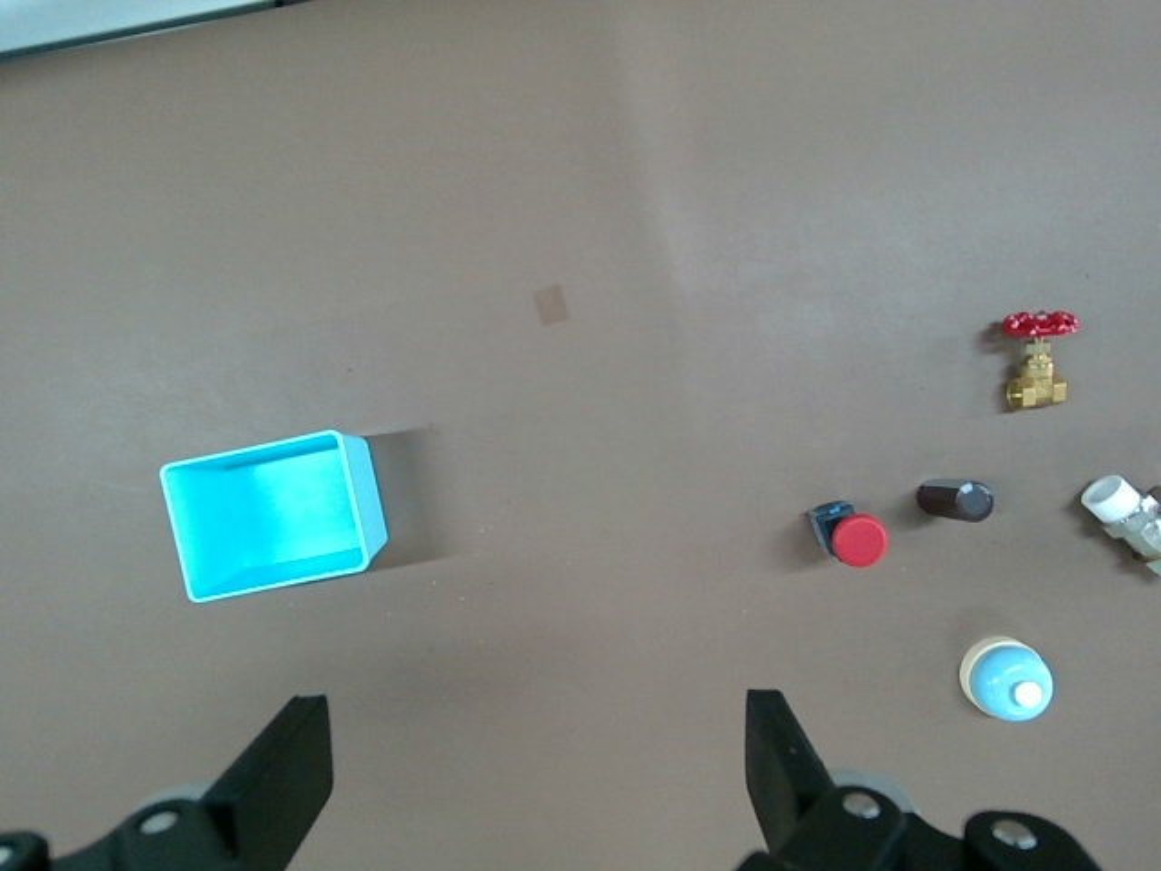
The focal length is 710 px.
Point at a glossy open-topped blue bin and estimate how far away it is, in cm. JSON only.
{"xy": [274, 514], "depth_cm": 59.8}
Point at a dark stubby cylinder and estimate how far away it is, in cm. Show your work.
Location: (956, 499)
Edges: (916, 495), (994, 504)
Apparent span = √((994 − 916)² + (504 − 495)²) = 79 px
Actual span ≈ 6.2 cm
Distance from the camera = focal length × actual span / apparent span = 710 × 6.2 / 79 = 55.7 cm
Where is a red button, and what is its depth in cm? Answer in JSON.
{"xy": [851, 538], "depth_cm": 49.9}
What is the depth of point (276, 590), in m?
0.601
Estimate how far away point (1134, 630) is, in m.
0.569
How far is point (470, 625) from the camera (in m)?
0.595
